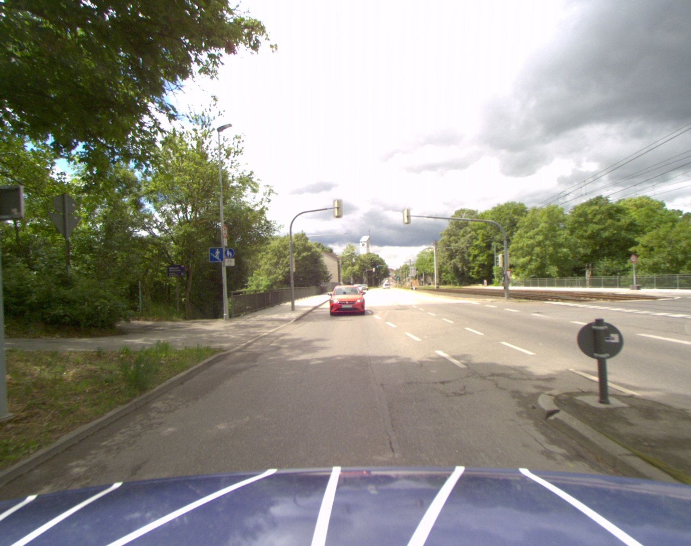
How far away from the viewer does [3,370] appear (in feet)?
16.9

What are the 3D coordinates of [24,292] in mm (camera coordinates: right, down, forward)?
(-8518, 525, 9436)

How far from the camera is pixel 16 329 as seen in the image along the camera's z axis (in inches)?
359

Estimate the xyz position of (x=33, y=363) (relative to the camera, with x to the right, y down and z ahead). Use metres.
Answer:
(-5.16, 1.50, 5.86)

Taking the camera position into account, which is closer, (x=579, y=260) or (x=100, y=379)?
(x=100, y=379)

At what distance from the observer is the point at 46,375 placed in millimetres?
4579

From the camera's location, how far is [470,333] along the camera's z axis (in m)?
12.8

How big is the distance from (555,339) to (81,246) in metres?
17.8

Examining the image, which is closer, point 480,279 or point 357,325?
point 357,325

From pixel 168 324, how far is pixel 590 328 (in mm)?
15954

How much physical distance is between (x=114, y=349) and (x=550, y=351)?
1082cm

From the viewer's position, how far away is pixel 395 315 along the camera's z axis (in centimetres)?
2073

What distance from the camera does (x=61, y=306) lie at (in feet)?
31.4

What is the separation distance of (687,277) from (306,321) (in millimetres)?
34817

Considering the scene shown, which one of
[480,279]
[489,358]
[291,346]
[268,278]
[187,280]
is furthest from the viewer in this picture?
[480,279]

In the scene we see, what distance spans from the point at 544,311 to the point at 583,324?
5.15 m

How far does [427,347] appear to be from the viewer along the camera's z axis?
33.7 feet

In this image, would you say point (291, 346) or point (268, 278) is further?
point (268, 278)

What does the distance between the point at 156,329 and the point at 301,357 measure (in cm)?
762

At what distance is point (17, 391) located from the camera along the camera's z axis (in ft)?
14.9

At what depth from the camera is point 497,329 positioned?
13.7 m

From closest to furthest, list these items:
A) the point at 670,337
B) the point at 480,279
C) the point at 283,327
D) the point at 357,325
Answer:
the point at 670,337
the point at 283,327
the point at 357,325
the point at 480,279

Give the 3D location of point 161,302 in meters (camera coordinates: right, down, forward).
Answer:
(-9.92, 1.59, 19.28)
